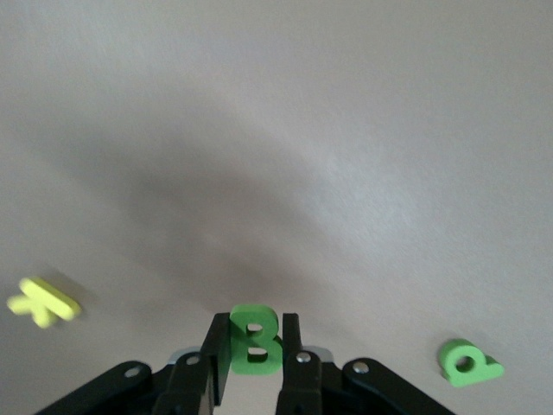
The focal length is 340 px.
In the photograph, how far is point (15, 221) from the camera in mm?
199

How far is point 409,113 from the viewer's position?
19.2 centimetres

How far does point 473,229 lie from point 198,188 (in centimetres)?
16.5

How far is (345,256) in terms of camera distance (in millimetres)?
199

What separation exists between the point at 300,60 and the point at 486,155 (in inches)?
4.78

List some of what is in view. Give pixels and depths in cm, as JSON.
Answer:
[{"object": "green letter", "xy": [467, 362], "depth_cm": 20.1}]

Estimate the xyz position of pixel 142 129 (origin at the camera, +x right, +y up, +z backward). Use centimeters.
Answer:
(-7.9, 4.6, -19.4)

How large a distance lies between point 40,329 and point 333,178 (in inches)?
7.92

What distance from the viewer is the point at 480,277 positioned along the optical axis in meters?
0.199

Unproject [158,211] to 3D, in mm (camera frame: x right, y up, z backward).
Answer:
(-71, -1, -198)

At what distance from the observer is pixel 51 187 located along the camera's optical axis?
0.647 ft

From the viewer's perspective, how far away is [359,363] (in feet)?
0.361

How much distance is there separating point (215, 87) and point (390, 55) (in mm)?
102

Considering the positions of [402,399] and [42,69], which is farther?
[42,69]

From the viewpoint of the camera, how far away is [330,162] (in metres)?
0.195

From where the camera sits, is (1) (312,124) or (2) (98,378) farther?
(1) (312,124)

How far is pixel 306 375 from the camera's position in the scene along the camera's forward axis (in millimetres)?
106

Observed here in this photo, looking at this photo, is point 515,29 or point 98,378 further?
point 515,29
